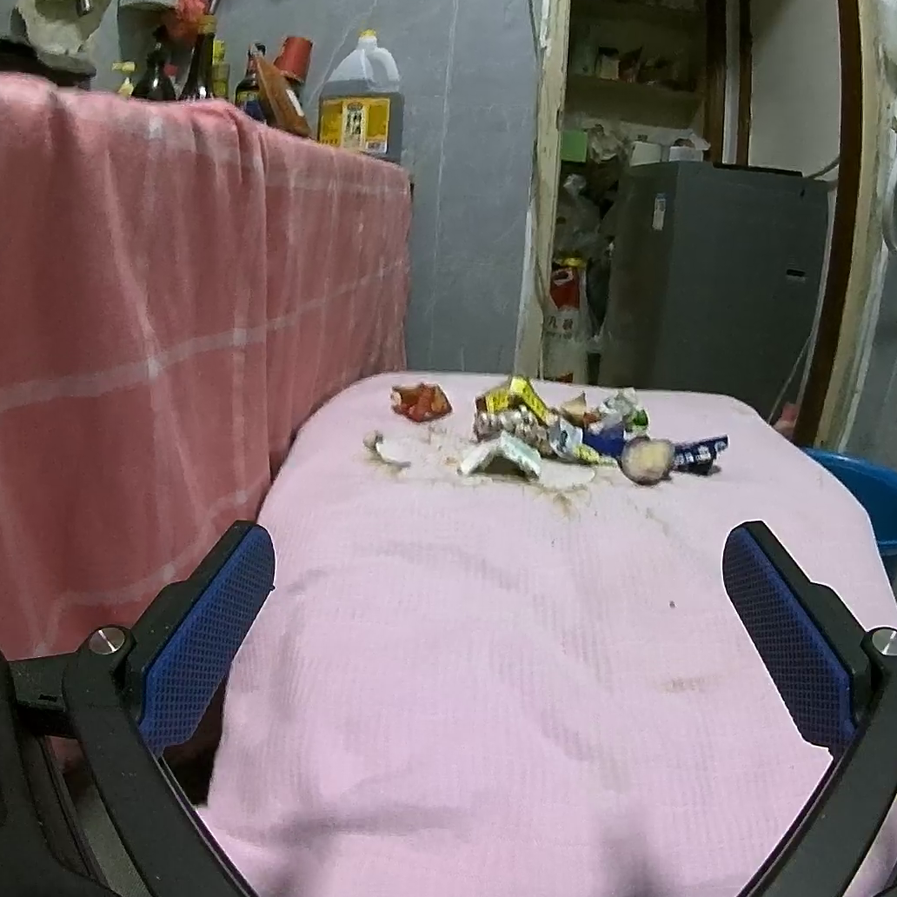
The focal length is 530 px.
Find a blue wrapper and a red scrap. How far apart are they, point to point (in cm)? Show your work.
Blue wrapper: at (698, 454), depth ≈ 39.6 cm
Red scrap: at (419, 399), depth ≈ 46.3 cm
Difference in the image plane ≈ 23.0 cm
Depth difference = 46.3 − 39.6 = 6.7 cm
Straight-line distance = √(difference in the image plane² + depth difference²) = √(23.0² + 6.7²) = 24.0 cm
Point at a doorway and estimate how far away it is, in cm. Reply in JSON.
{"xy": [698, 136], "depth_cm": 199.5}
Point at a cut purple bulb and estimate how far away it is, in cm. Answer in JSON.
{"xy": [646, 458], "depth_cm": 38.1}
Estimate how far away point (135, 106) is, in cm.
17.4
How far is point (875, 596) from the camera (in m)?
0.257
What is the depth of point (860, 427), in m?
1.008
